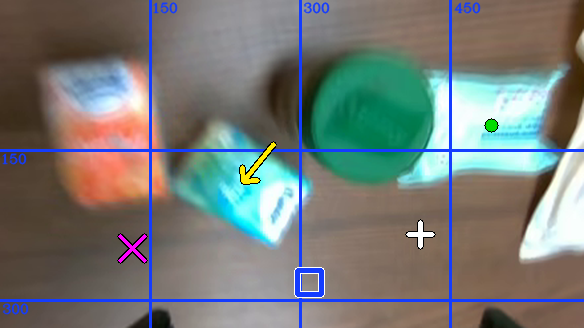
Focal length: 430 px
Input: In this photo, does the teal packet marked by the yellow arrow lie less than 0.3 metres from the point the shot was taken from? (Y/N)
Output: Y
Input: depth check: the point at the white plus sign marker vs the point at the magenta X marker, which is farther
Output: The point at the white plus sign marker
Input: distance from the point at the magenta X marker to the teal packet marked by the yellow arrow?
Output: About 0.091 metres
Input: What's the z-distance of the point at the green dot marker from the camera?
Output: About 0.294 metres
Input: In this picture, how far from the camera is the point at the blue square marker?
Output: About 0.320 metres
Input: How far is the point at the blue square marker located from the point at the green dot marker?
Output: About 0.171 metres
